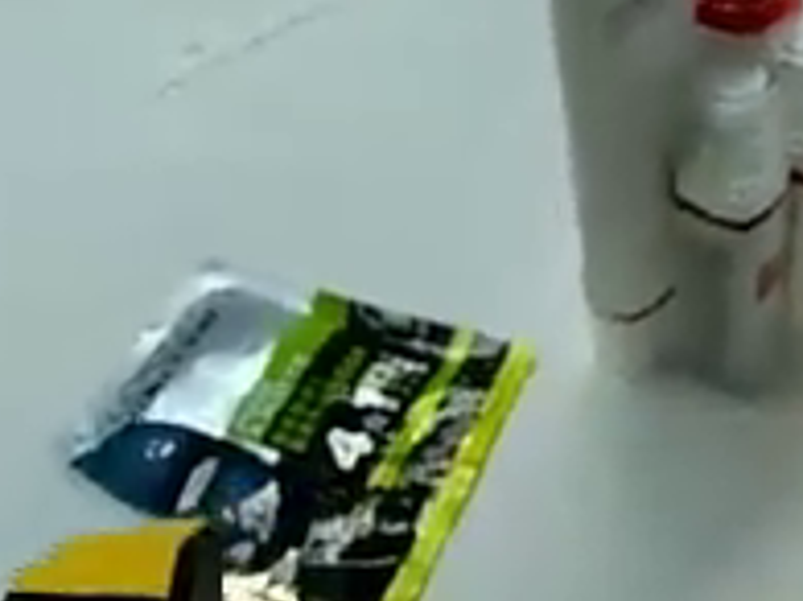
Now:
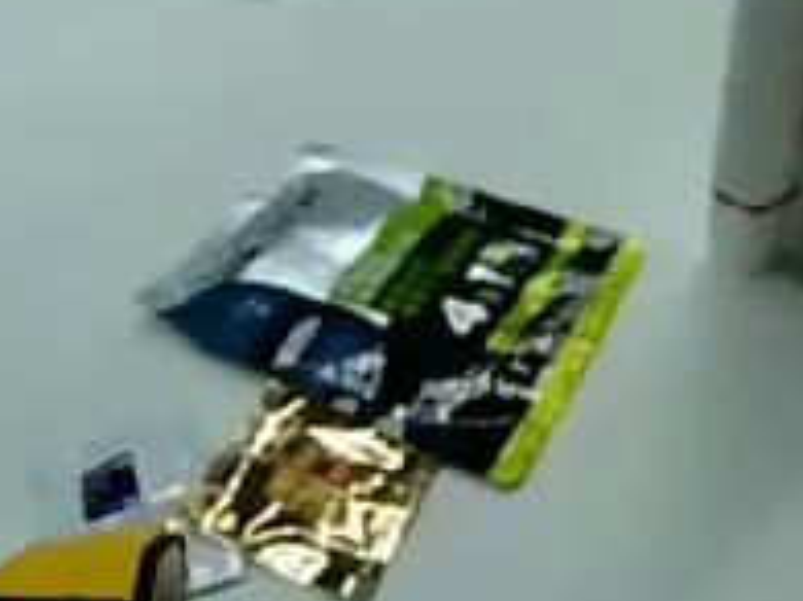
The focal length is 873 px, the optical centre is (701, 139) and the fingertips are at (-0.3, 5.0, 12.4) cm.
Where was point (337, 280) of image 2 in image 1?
[233, 414]
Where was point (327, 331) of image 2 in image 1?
[224, 470]
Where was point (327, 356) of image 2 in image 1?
[225, 497]
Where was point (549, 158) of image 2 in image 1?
[442, 258]
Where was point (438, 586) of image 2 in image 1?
out of view
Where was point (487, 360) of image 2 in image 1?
[371, 496]
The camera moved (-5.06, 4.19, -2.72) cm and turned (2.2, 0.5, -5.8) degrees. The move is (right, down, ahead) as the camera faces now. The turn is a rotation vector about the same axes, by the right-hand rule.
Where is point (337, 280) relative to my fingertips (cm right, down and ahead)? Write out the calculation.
Same point in image 1: (233, 414)
Lens distortion: too large to triangulate
Depth ≈ 29.7 cm
Right of the camera ≈ -13.3 cm
Down from the camera ≈ 5.1 cm
Offset = (right, down, depth) - fingertips = (-13.3, 5.1, 29.7) - (-0.3, 5.0, 12.4) = (-13.0, 0.1, 17.3) cm
Is that point where the fingertips would close? no
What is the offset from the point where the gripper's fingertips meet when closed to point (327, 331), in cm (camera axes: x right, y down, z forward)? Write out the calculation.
Same point in image 1: (224, 470)
Lens distortion: too large to triangulate
Depth ≈ 27.6 cm
Right of the camera ≈ -12.9 cm
Down from the camera ≈ 6.6 cm
Offset = (right, down, depth) - fingertips = (-12.9, 6.6, 27.6) - (-0.3, 5.0, 12.4) = (-12.6, 1.6, 15.2) cm
Is that point where the fingertips would close? no
